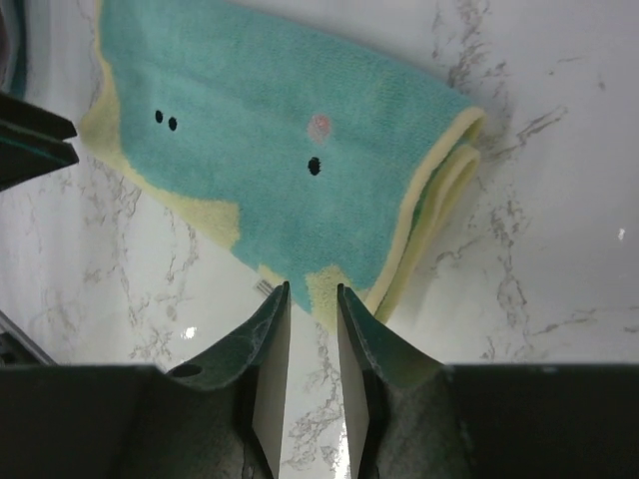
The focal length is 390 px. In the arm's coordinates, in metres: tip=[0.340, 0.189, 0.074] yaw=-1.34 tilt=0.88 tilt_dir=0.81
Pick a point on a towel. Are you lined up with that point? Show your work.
Towel: pixel (314, 152)
Spot straight below the gripper: (362, 272)
Offset right in the picture ~ -0.027 m
Offset up in the picture ~ 0.057 m
Picture right, in the arm's axes = (cos(yaw), sin(yaw)) = (cos(-1.34), sin(-1.34)) = (0.229, -0.973)
Picture up, in the arm's axes = (-sin(yaw), cos(yaw)) = (0.973, 0.229)
Move = offset right * picture right + offset up * picture up = -0.027 * (0.229, -0.973) + 0.057 * (0.973, 0.229) = (0.049, 0.039) m
Target = tip + move = (0.340, 0.189) + (0.049, 0.039) = (0.389, 0.228) m
Distance to move = sqrt(0.049**2 + 0.039**2) = 0.063 m
Lined up (within 0.02 m)? 0.063 >= 0.02, so no
